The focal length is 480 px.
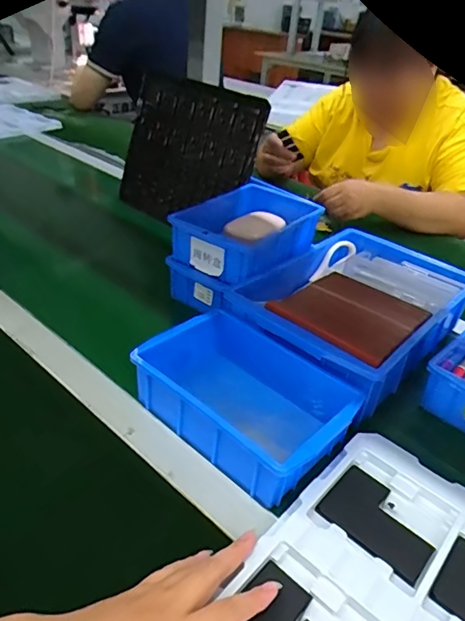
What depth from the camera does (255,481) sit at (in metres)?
0.416

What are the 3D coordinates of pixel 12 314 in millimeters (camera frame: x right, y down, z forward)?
(-282, 5, 616)

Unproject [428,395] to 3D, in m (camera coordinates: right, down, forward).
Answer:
(0.215, 0.093, 0.529)

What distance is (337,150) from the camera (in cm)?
128.2

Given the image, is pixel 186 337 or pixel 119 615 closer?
pixel 119 615

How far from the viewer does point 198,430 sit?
1.510ft

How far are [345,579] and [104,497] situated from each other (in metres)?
0.282

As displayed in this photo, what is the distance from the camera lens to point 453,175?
1068mm

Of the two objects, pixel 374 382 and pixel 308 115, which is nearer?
pixel 374 382

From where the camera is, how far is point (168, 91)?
0.978 metres

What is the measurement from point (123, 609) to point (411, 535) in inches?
9.51

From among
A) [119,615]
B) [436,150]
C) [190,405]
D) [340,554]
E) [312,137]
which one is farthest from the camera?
[312,137]

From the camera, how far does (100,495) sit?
52.6 cm

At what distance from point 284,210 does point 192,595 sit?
569mm

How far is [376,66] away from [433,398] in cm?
85.7

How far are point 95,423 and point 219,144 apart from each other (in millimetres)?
583

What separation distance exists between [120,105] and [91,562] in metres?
1.994

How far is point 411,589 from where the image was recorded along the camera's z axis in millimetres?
359

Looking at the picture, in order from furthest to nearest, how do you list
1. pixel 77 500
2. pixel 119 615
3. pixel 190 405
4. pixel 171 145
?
pixel 171 145 > pixel 77 500 > pixel 190 405 > pixel 119 615

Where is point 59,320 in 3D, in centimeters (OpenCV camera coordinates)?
(-53.0, 2.9, 147.7)

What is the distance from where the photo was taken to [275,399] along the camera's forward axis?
53.3 centimetres

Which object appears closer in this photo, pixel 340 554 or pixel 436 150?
pixel 340 554

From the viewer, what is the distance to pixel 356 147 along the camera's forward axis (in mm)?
1214
